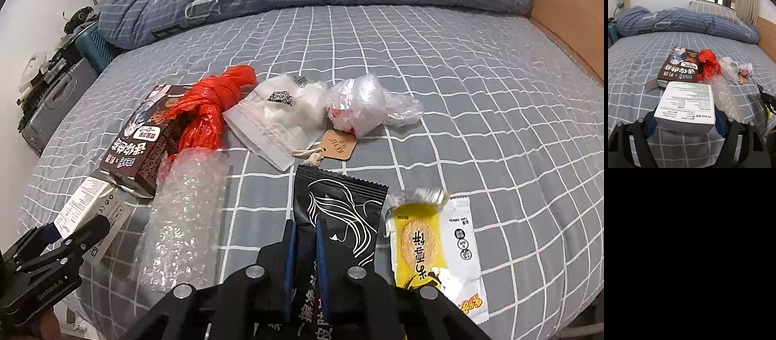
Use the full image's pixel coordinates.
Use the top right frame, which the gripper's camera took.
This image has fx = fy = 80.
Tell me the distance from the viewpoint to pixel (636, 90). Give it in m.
0.171
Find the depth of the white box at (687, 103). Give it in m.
0.096
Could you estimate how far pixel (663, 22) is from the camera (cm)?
52.4
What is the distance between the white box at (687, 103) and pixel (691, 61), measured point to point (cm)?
14.8
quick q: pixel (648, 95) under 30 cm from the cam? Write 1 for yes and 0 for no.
1
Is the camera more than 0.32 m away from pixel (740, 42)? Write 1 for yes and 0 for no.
1
